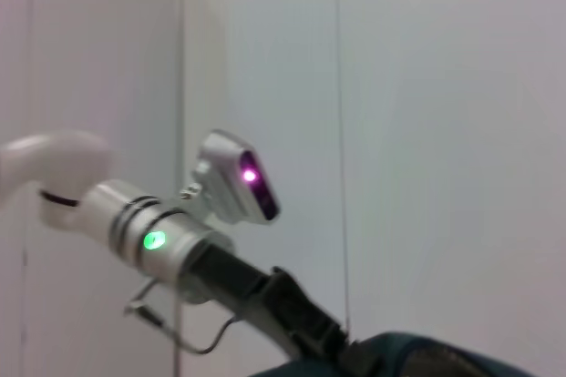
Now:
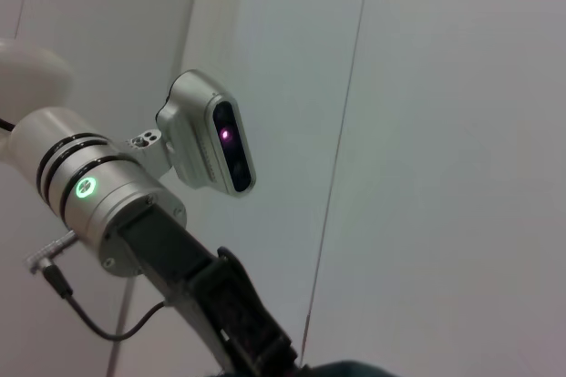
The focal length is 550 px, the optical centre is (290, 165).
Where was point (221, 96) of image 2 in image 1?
[243, 147]
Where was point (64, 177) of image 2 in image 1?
[133, 235]
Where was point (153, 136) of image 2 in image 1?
[195, 189]
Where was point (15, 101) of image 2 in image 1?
[75, 181]
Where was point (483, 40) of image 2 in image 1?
[451, 54]
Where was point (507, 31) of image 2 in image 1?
[468, 44]
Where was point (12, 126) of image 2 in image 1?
[75, 202]
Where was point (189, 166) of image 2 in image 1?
[225, 207]
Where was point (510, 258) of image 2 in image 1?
[508, 234]
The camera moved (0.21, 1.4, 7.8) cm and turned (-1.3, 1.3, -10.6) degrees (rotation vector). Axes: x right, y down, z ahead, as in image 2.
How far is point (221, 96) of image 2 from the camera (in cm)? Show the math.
In image 1: (243, 147)
Lens distortion: small
Corrected for the turn = (243, 147) rotated by (1.3, -1.3, 10.6) degrees = (236, 125)
Shift in y = 125 - 96 = 29 px
Pixels from centre = 125 - 165 = -40 px
Depth = (focal length × move down - pixels from centre × move ahead) / shift = (550 × 1.4 - (-40) × 7.8) / 29 = (770 - (-312)) / 29 = 1082 / 29 = 37.3 cm
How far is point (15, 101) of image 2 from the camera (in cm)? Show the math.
In image 1: (75, 181)
Lens distortion: small
Corrected for the turn = (75, 181) rotated by (1.3, -1.3, 10.6) degrees = (62, 127)
Shift in x = 62 - 15 = 47 px
Pixels from centre = 62 - 290 = -228 px
Depth = (focal length × move right - pixels from centre × move ahead) / shift = (550 × 0.21 - (-228) × 7.8) / 47 = (115.5 - (-1778.4)) / 47 = 1893.9 / 47 = 40.3 cm
